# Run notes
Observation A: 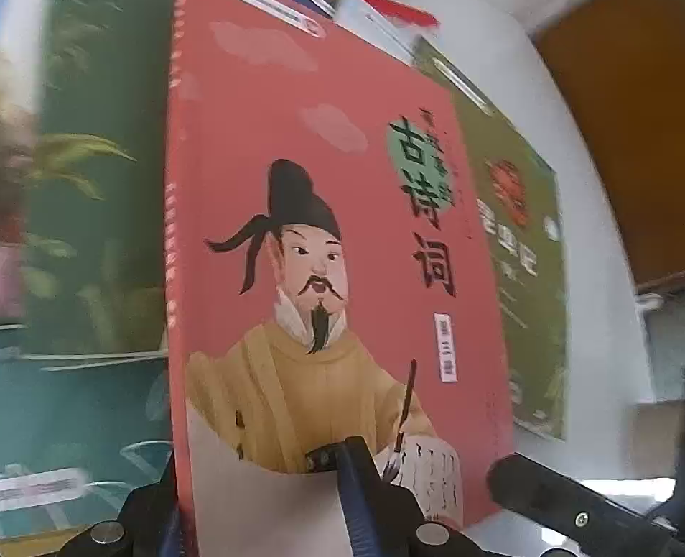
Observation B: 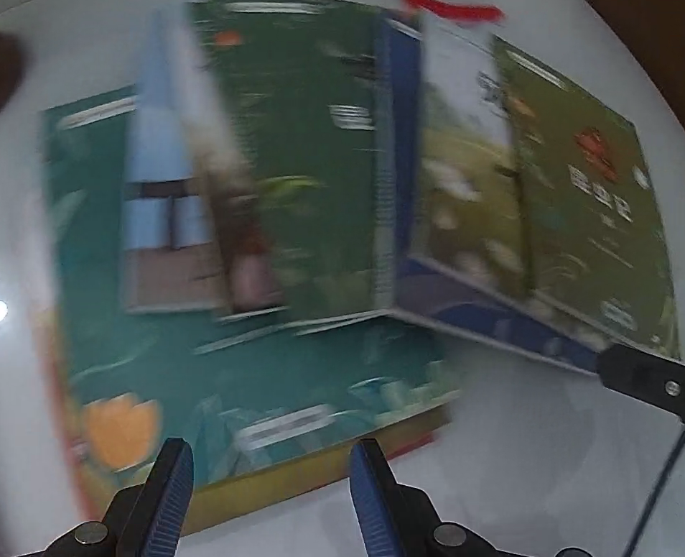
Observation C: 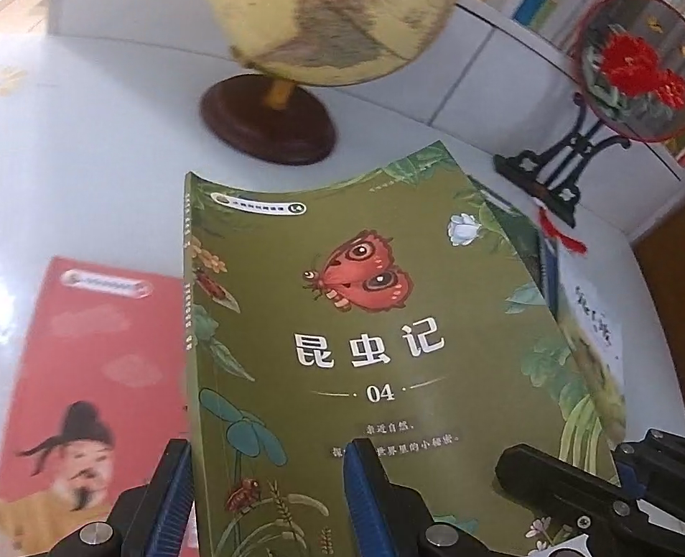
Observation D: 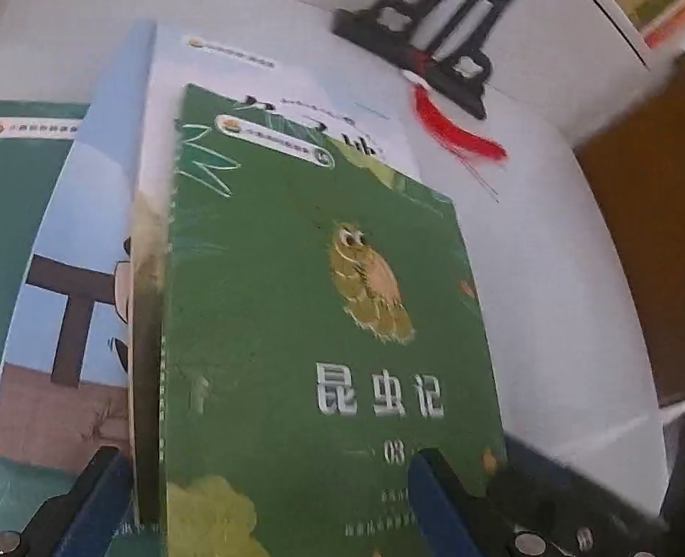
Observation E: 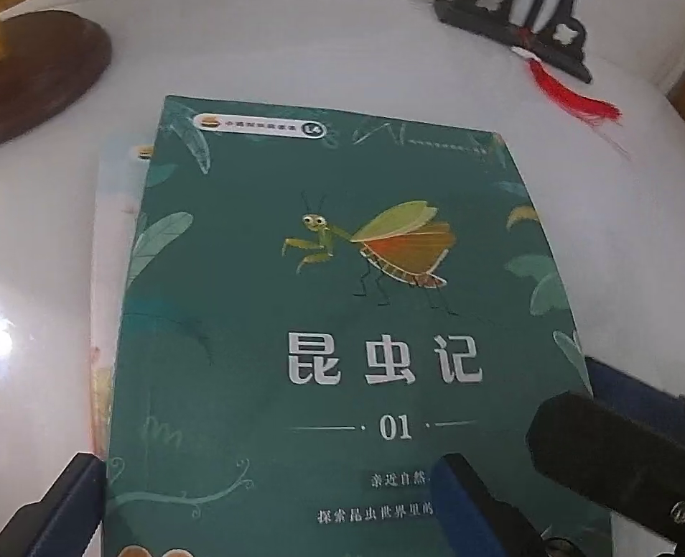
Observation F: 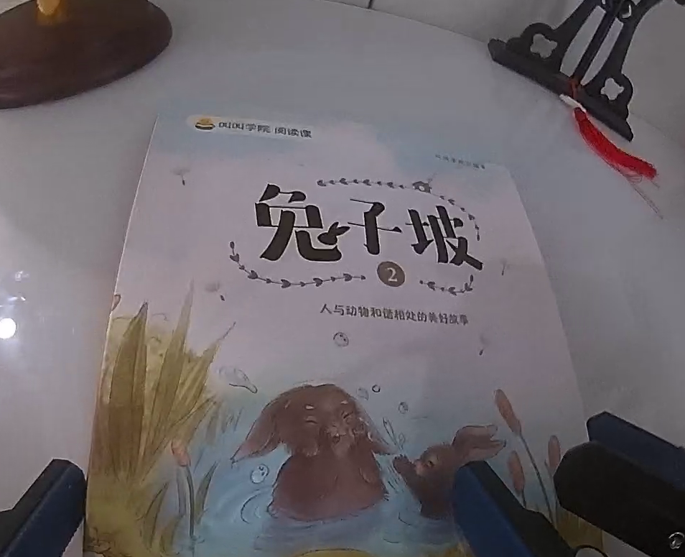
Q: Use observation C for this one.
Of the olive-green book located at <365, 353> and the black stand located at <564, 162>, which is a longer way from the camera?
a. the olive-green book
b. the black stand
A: b
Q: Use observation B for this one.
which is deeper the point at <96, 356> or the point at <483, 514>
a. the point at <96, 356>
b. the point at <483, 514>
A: b
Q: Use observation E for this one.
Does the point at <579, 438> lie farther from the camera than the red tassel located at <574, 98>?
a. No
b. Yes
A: a
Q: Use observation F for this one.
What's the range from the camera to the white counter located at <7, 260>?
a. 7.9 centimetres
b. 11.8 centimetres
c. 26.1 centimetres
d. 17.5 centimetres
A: b
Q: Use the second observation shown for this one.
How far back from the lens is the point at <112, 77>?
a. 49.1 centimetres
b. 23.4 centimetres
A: b
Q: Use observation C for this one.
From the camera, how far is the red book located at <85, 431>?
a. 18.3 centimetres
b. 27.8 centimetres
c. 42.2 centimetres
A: a
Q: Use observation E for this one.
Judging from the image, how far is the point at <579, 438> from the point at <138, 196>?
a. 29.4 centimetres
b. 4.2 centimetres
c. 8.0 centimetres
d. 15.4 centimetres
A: d
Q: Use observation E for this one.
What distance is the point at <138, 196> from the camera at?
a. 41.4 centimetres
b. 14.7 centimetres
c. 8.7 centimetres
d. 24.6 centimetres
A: b
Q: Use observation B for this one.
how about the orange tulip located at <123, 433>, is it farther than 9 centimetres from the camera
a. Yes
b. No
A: a
